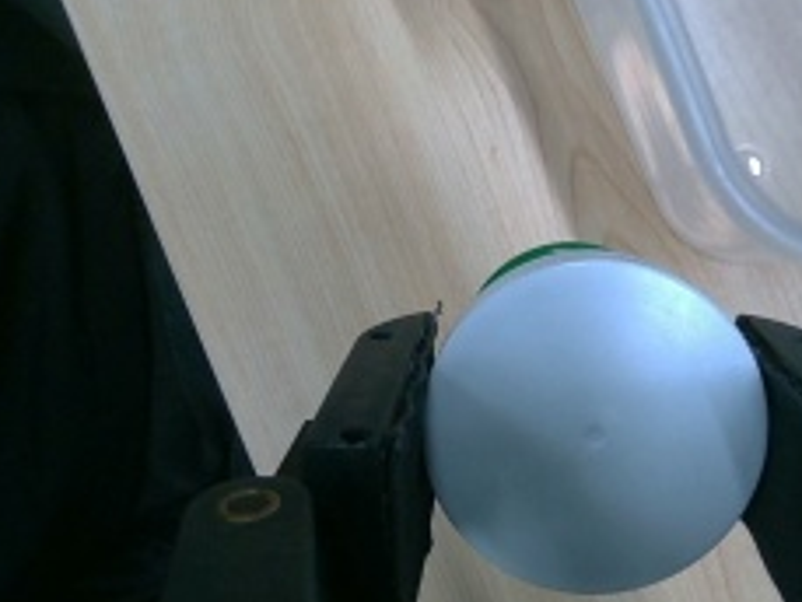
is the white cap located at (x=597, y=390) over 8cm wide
no
